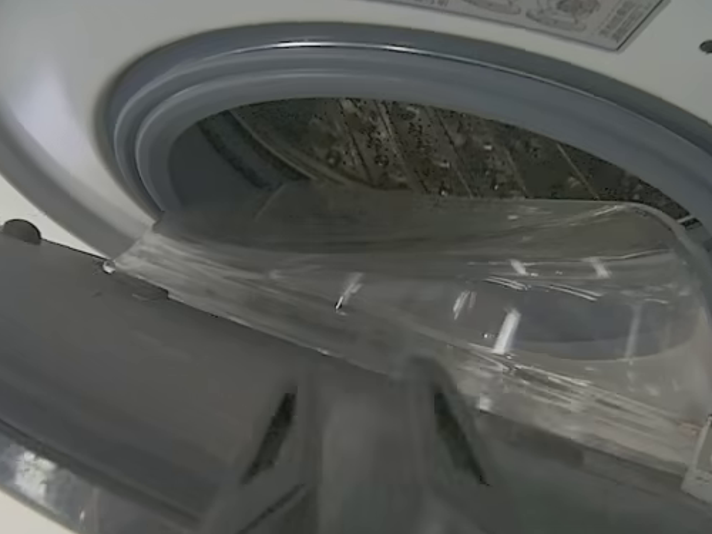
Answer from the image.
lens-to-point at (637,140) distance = 7.4 in
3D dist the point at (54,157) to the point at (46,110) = 2.2 in
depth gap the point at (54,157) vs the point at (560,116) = 5.5 in
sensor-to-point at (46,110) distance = 10.8 in
